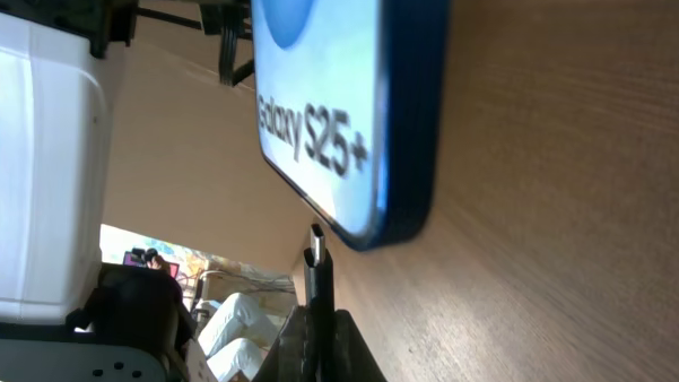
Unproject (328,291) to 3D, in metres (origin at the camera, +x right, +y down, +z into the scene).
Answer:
(-0.003, 0.025, 0.092)

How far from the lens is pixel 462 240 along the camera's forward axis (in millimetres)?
415

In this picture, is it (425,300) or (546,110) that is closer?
(546,110)

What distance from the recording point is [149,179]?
735mm

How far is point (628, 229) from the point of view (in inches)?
10.67

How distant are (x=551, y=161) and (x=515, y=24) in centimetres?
19.7

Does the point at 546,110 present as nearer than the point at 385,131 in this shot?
No

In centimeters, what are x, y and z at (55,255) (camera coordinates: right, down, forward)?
(-17.1, 3.9, 21.4)

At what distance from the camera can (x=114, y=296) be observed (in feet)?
0.867

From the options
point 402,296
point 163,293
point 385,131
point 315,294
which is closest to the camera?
point 385,131

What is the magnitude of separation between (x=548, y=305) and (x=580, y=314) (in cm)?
2.6

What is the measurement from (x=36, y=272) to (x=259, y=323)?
5.318 ft

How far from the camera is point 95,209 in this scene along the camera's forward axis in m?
0.231

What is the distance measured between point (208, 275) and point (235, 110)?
170.7 centimetres

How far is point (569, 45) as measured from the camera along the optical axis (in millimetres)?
363

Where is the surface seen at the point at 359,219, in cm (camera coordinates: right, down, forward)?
(0.2, 0.3, 4.3)

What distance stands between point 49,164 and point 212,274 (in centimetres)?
216.5

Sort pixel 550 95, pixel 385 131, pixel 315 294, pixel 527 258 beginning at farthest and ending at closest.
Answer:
pixel 550 95, pixel 527 258, pixel 315 294, pixel 385 131

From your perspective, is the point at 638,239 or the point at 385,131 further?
the point at 638,239

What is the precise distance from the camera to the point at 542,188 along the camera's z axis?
0.343 m

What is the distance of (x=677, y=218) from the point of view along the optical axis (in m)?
0.248

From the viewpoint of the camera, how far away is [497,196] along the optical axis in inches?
15.29

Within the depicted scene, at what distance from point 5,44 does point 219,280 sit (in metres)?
2.196
